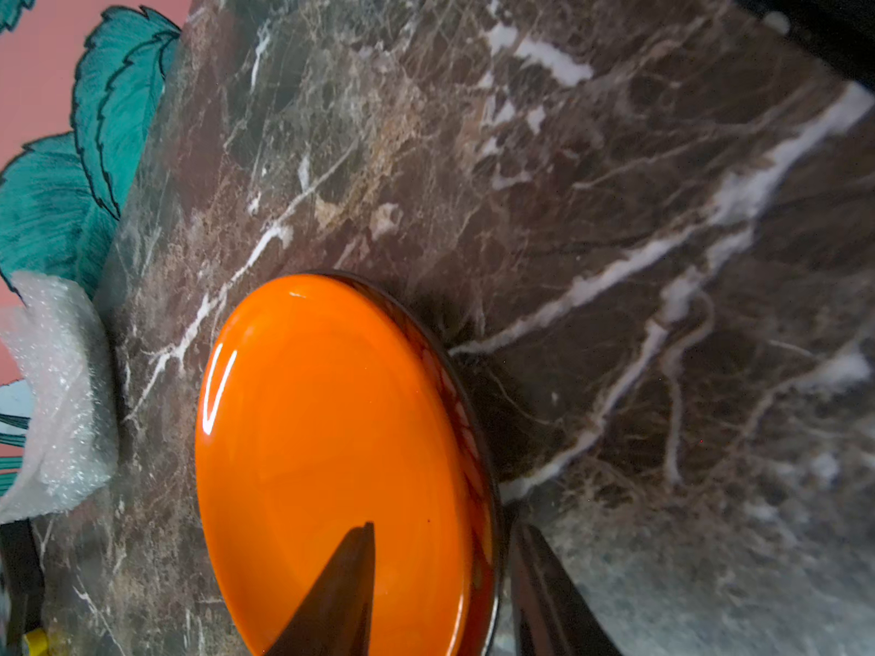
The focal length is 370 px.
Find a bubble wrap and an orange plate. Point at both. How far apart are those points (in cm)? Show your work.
Bubble wrap: pixel (53, 335), depth: about 28.6 cm
Orange plate: pixel (326, 440), depth: about 15.0 cm
Offset across the image: about 25.7 cm
Depth offset = 28.6 - 15.0 = 13.6 cm
Straight-line distance = sqrt(offset across the image^2 + depth offset^2) = sqrt(25.7^2 + 13.6^2) = 29.1 cm
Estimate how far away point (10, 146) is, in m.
0.26
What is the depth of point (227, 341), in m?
0.16
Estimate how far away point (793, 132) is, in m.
0.08
